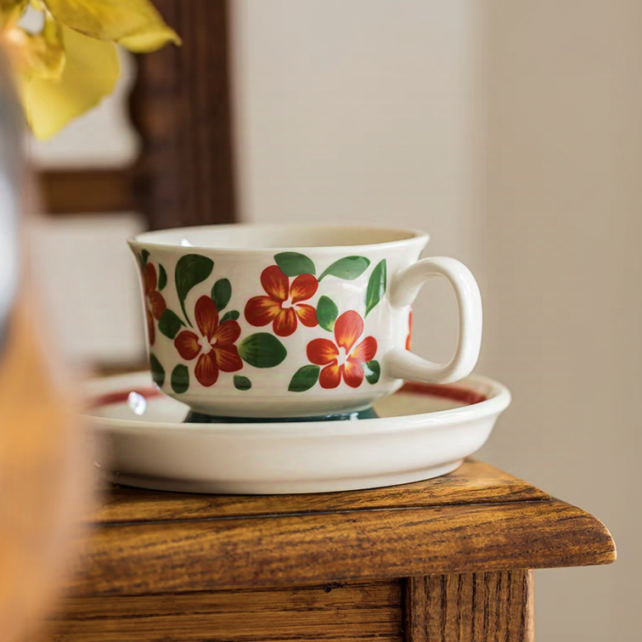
What is the longest dimension of the ceramic cup at [292, 316] (centimetres)? Leave out the unit.
11.6
